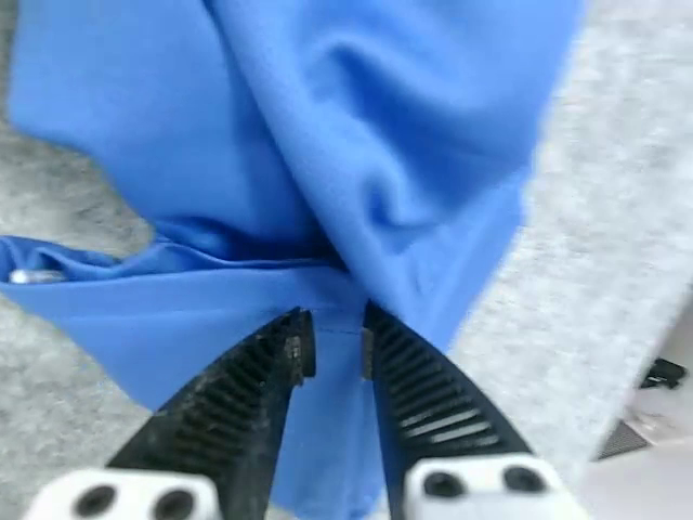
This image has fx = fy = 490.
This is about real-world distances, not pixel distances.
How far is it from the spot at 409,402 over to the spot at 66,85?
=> Best guess: 9.2 centimeters.
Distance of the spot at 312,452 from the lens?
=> 18.7 centimeters or so.
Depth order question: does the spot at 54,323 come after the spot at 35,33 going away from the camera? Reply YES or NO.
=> YES.
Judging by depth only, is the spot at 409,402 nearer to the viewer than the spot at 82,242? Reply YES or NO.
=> YES.
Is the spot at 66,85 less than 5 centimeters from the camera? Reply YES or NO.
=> NO.
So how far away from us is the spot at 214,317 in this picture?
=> Its depth is about 14.4 centimeters.
